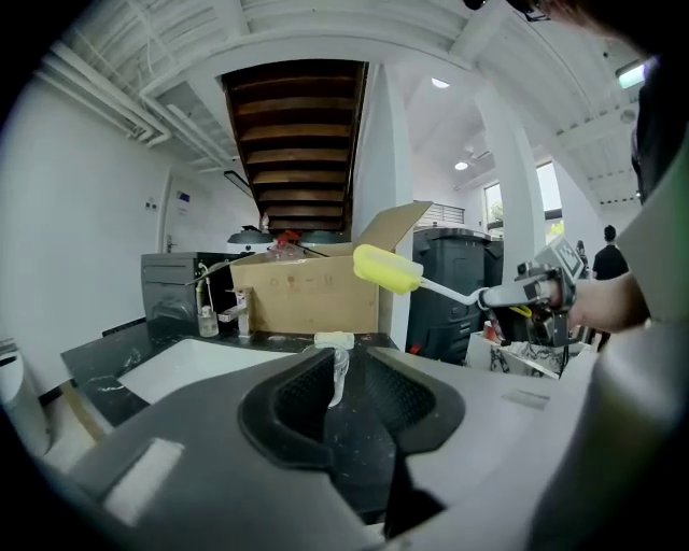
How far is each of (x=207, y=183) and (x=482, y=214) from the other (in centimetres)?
806.3

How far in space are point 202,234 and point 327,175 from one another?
7.713 ft

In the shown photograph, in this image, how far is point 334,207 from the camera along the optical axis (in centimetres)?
223.3

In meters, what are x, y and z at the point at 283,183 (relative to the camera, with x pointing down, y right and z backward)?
(-1.096, -0.773, -1.790)

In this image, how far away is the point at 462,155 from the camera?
3.52 meters

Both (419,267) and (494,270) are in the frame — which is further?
(494,270)

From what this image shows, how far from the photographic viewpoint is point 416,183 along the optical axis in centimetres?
482.1

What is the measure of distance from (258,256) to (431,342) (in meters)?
1.08

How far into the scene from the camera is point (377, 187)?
1.09 meters

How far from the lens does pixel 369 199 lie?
133.9 centimetres

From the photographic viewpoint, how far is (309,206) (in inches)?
86.53

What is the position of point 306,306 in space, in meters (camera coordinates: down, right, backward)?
(0.114, -0.134, -0.528)

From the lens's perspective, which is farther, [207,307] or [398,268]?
[207,307]

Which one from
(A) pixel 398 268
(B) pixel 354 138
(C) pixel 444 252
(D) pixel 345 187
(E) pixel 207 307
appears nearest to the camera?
(A) pixel 398 268

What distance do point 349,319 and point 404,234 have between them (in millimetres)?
340

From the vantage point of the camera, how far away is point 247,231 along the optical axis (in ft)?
4.44

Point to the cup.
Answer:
(336,377)

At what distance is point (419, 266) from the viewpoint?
0.599 ft
